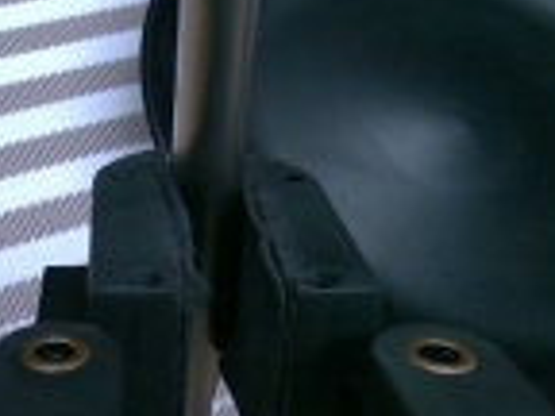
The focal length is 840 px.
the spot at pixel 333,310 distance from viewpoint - 8 centimetres
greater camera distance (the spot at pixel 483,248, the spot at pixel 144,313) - the spot at pixel 483,248
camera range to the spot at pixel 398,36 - 30 centimetres
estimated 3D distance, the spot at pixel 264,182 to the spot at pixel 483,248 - 17 centimetres
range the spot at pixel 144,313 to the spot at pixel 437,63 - 23 centimetres
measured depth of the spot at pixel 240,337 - 10 centimetres
